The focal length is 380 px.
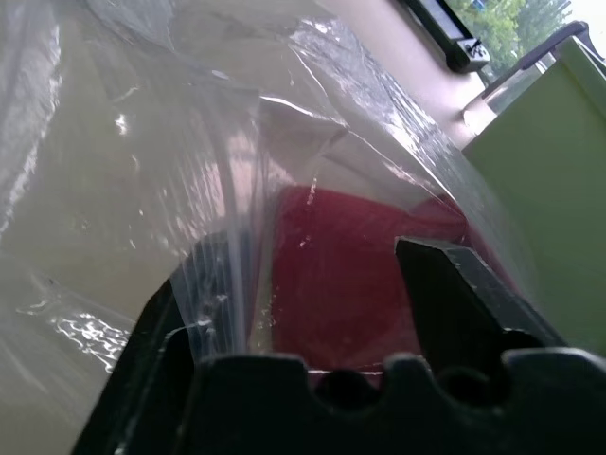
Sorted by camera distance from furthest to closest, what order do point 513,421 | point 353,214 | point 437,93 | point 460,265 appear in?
point 437,93 > point 353,214 > point 460,265 > point 513,421

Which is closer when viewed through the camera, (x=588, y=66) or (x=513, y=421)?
(x=513, y=421)

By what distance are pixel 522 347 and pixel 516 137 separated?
27.9cm

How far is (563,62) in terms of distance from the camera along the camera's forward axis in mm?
270

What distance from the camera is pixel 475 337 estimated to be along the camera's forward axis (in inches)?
2.79

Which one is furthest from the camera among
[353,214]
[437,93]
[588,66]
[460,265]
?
[437,93]

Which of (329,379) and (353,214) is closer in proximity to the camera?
(329,379)

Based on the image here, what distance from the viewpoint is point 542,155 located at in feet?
0.921

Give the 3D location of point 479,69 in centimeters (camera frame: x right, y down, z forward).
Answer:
(24.8, -21.4, 51.2)

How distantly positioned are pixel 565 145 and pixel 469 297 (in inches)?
10.37

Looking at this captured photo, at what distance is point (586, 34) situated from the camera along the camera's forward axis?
1.115ft

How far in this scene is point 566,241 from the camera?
264 millimetres

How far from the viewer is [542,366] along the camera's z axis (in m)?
0.057

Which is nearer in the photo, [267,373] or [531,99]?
[267,373]

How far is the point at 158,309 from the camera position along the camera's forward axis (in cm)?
7.2

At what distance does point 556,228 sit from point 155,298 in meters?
0.291

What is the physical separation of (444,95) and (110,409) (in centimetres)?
46.4

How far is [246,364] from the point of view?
61mm

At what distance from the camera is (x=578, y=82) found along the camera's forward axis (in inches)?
10.35

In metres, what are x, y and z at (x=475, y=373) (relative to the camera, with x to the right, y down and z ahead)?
(0.029, 0.024, 0.060)

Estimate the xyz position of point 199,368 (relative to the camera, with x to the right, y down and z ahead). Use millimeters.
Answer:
(-16, 23, 60)
